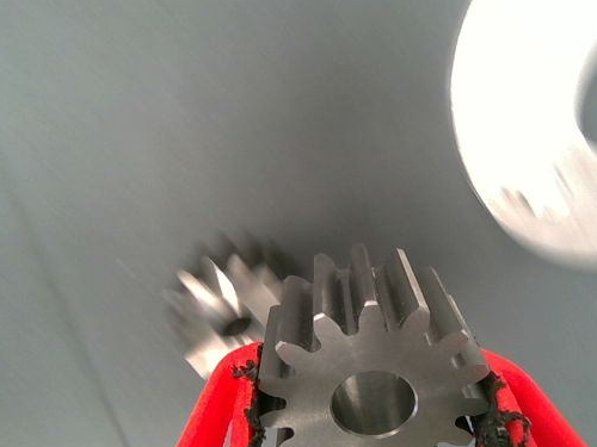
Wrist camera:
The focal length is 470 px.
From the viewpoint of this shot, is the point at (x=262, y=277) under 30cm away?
yes
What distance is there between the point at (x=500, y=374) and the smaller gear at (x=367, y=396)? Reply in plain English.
Between the point at (x=500, y=374) and the smaller gear at (x=367, y=396), the distance is 2.5cm.
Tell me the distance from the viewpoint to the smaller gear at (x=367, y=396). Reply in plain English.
The smaller gear at (x=367, y=396) has a depth from the camera of 8.8cm.
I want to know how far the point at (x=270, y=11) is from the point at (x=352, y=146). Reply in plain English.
Taking depth into account, the point at (x=270, y=11) and the point at (x=352, y=146) are 5.5cm apart.
